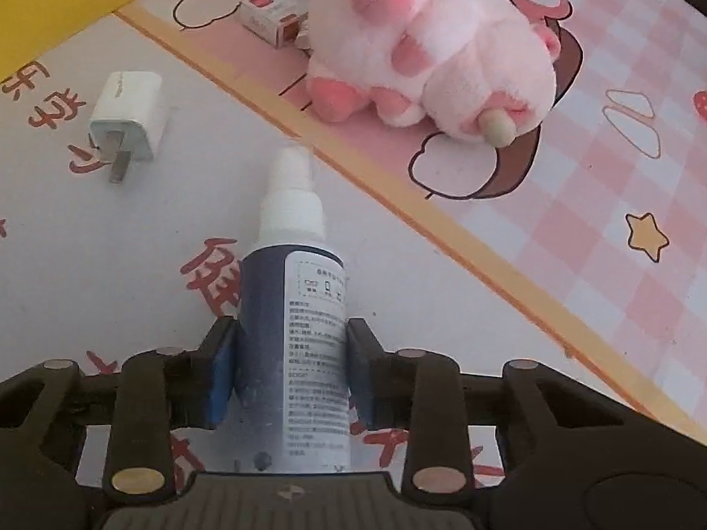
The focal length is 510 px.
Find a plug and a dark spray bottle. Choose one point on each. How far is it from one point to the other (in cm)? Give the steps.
Plug: pixel (130, 121), depth ≈ 18.8 cm
Dark spray bottle: pixel (290, 322), depth ≈ 12.2 cm
Difference in the image plane ≈ 8.6 cm
Depth difference = 18.8 - 12.2 = 6.6 cm
Straight-line distance = sqrt(difference in the image plane^2 + depth difference^2) = sqrt(8.6^2 + 6.6^2) = 10.8 cm
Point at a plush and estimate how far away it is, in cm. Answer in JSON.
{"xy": [428, 34], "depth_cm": 16.6}
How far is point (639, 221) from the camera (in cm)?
19.3
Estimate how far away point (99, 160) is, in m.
0.210
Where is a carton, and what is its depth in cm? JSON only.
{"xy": [276, 11], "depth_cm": 24.3}
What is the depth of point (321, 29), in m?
0.195
